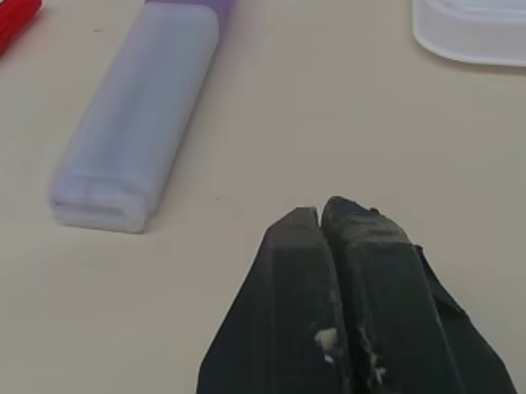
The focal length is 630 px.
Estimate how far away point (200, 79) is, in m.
0.194
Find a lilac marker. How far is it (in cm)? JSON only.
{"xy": [110, 178], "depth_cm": 16.2}
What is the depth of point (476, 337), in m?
0.067
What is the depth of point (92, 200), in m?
0.161
